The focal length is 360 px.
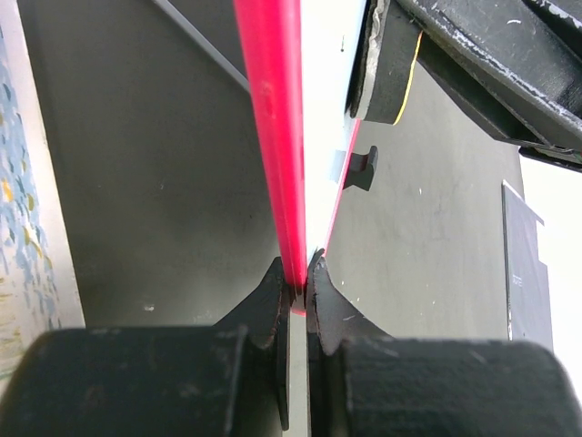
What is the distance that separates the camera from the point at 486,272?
472 mm

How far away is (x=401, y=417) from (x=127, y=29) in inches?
6.50

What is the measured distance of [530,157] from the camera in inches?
6.29

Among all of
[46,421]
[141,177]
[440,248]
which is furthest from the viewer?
[440,248]

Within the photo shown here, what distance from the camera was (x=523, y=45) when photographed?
0.11m

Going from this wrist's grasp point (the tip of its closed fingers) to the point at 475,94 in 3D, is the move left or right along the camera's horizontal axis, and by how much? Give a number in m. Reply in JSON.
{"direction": "right", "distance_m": 0.074}

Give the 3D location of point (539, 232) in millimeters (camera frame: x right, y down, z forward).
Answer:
(506, 28, 729)

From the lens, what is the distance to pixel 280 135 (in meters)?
0.07

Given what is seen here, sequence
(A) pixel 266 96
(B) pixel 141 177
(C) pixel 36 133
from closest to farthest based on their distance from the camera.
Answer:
(A) pixel 266 96
(C) pixel 36 133
(B) pixel 141 177

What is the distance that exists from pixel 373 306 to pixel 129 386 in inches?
9.54

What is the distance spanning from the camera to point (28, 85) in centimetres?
9.7

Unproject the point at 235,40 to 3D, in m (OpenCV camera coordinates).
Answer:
(-0.032, -0.093, 0.184)

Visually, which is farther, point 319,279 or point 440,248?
point 440,248

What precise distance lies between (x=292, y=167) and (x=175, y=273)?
96 mm

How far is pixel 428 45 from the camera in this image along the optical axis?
0.456ft

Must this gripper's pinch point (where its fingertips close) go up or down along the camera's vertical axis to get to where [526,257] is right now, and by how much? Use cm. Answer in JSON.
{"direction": "down", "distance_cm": 4.9}

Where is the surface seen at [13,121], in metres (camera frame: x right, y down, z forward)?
(-0.075, -0.026, 0.094)

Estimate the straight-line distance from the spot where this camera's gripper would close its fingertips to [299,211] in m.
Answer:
0.07

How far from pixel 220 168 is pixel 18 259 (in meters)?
0.09

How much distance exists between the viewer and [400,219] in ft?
0.99

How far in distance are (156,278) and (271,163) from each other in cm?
9.3

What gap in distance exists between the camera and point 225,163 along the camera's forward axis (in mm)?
173

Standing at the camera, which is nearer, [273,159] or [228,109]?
[273,159]

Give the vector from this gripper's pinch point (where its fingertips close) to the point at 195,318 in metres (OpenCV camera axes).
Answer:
(-0.044, 0.024, 0.003)

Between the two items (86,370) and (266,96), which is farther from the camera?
(266,96)

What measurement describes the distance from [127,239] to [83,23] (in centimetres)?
8.2

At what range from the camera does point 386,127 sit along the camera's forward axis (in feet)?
0.98
